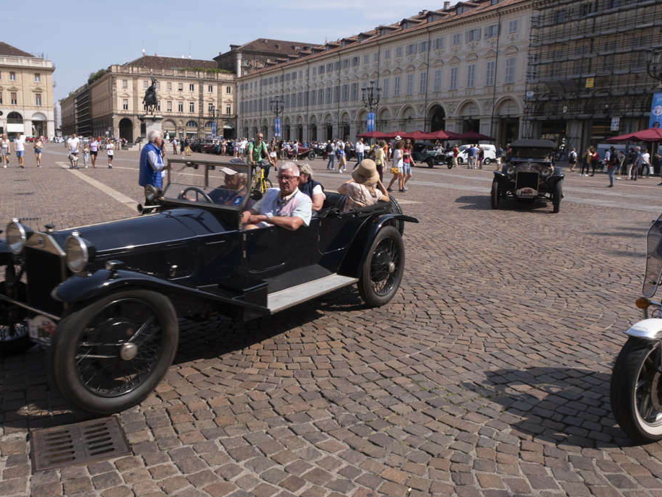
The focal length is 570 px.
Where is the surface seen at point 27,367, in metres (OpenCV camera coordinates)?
(-2.17, 0.85, 3.98)

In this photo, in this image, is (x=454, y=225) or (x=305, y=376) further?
(x=454, y=225)

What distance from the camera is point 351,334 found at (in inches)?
192

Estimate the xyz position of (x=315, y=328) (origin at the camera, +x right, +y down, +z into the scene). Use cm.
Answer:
(-14, 70, 503)

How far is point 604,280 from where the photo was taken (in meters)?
6.93

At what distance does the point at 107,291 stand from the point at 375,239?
2878 mm

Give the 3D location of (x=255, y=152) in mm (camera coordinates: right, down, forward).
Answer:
(-2753, -3467, 20472)

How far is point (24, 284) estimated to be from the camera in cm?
383

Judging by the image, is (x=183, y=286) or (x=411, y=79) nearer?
(x=183, y=286)

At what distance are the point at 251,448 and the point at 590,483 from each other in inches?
67.5

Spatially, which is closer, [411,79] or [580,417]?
[580,417]

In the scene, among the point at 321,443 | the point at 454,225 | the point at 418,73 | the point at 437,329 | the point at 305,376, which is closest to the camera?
the point at 321,443

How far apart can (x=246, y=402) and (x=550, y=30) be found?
49.4 metres

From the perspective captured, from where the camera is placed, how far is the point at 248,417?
340 centimetres

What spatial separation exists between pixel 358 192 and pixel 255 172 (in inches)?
63.3

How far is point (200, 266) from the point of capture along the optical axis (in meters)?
4.03

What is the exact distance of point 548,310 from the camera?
18.7 feet

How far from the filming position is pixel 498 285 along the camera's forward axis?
6.61 m

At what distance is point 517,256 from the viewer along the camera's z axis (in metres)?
8.27

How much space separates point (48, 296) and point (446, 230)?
26.2 ft

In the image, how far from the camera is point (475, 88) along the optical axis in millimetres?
50754

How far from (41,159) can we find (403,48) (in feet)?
123

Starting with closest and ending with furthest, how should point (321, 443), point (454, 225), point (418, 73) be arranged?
1. point (321, 443)
2. point (454, 225)
3. point (418, 73)
